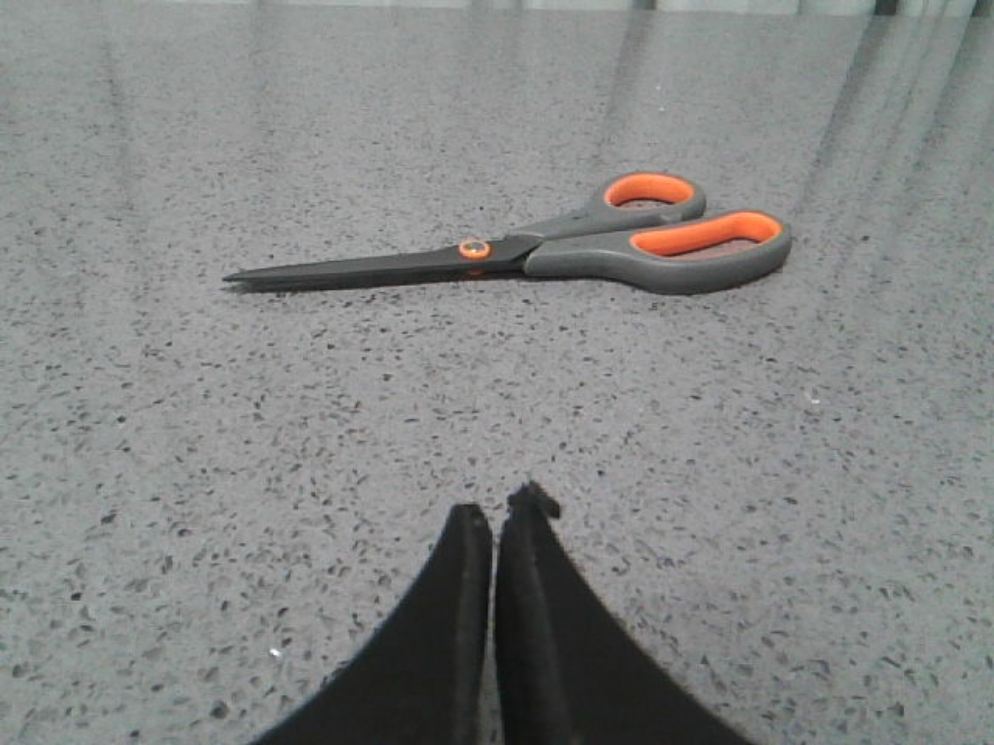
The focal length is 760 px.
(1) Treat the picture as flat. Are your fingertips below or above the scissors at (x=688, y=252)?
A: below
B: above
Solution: A
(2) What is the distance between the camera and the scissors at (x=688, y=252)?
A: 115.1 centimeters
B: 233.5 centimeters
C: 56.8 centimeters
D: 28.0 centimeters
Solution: D
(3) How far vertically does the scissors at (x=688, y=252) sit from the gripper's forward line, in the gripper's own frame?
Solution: up 0.4 centimeters
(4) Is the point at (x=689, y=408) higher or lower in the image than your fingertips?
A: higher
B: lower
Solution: A
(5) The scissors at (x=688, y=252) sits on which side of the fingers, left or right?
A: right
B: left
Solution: A
